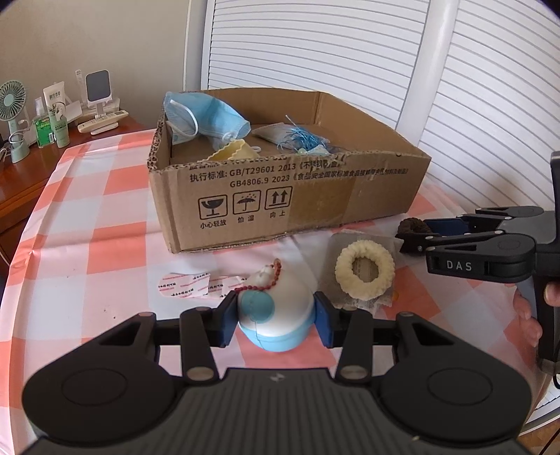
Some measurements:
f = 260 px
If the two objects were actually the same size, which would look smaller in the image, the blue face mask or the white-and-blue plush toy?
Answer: The blue face mask
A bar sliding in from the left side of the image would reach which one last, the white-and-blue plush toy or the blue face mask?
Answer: The white-and-blue plush toy
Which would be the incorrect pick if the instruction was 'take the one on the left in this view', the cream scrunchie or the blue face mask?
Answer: The cream scrunchie
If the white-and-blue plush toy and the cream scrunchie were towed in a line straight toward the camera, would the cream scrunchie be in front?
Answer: No
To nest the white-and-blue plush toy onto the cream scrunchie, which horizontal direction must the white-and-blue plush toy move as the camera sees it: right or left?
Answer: Right
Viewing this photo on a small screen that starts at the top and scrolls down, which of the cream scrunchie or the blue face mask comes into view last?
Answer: The cream scrunchie
